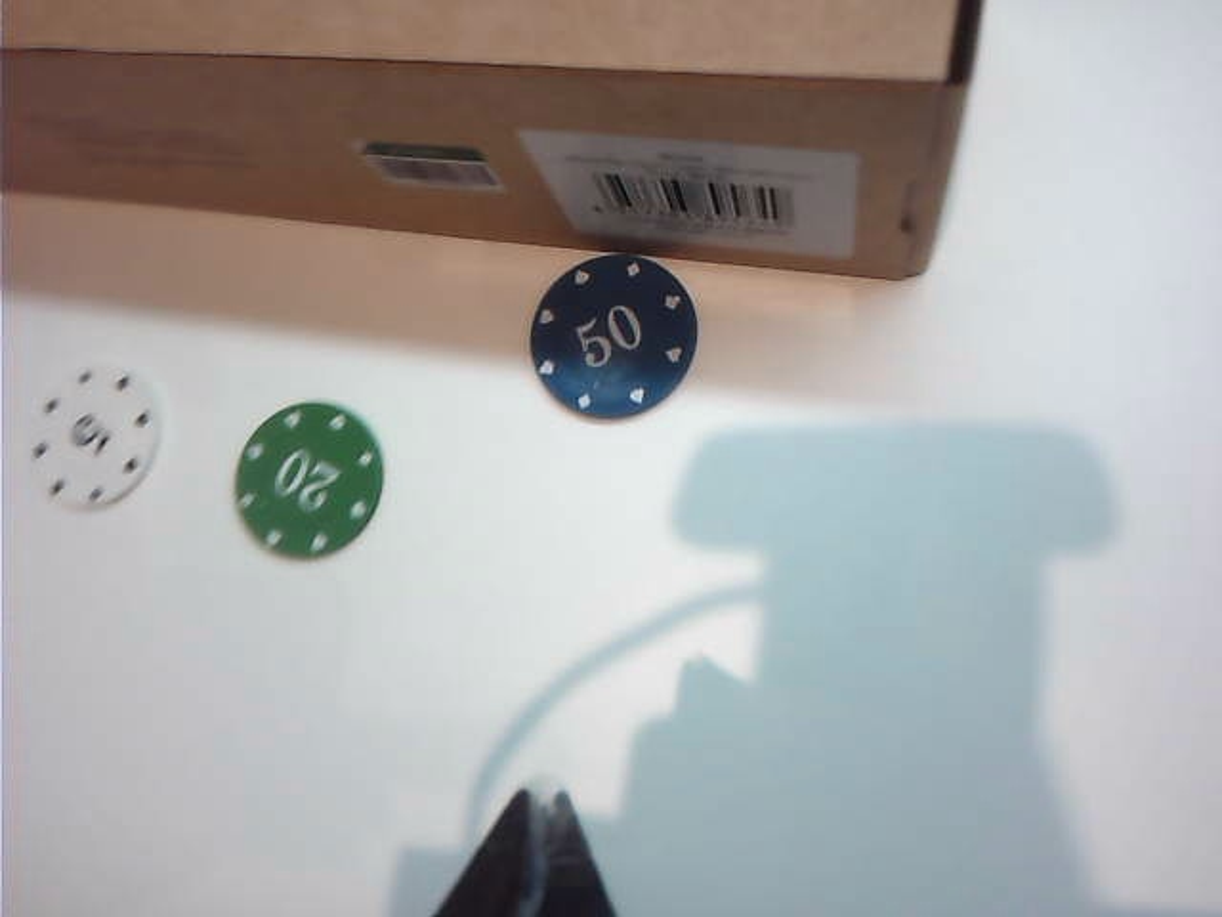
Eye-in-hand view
Edge to edge, how wide is the blue chip seen at 613,333?
A) 1.5 in B) 0.7 in
-> A) 1.5 in
Need the farther of the blue chip seen at 613,333 and the rectangular box seen at 766,132 from the camera.
A) the blue chip B) the rectangular box
-> A) the blue chip
